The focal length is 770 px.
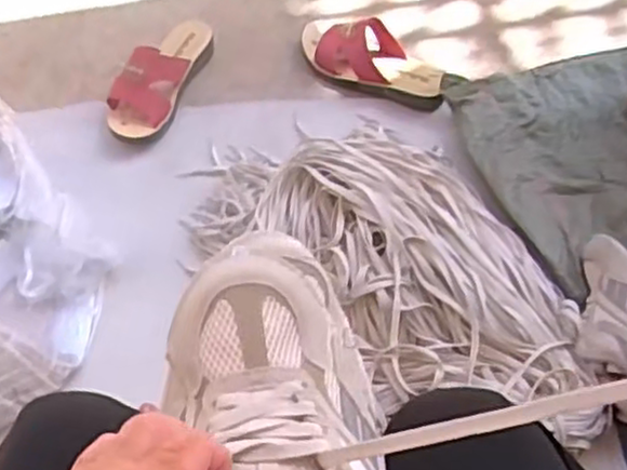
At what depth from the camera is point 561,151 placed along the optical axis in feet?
3.508

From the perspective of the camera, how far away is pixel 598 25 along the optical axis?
1223mm

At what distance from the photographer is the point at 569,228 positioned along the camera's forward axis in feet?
3.171

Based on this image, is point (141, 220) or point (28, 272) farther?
point (141, 220)

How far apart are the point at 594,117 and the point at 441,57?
9.27 inches

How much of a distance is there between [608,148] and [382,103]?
31.5 centimetres

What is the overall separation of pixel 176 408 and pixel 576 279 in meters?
0.646

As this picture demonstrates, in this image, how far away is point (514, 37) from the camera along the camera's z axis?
1.206 m

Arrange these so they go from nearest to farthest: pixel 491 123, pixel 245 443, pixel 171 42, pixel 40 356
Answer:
pixel 245 443 < pixel 40 356 < pixel 491 123 < pixel 171 42

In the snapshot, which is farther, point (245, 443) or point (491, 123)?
point (491, 123)

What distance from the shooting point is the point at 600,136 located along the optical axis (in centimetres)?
108.8

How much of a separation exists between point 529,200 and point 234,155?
392 mm

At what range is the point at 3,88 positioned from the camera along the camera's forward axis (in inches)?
45.66

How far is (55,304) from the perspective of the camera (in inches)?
35.05

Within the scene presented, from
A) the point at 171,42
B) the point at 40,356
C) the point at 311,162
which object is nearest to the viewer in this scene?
the point at 40,356

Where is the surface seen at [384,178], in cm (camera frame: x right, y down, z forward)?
(8.1, -6.4, 88.5)

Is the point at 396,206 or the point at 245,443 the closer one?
the point at 245,443

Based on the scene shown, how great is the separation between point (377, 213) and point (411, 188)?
63 mm

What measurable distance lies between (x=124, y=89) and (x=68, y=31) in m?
0.218

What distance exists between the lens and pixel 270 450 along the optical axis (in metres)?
0.378

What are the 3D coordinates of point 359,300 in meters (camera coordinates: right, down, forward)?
(0.049, 0.071, 0.830)

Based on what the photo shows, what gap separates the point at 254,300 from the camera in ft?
1.373

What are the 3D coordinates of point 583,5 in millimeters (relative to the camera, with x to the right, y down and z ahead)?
(412, -350, 1208)
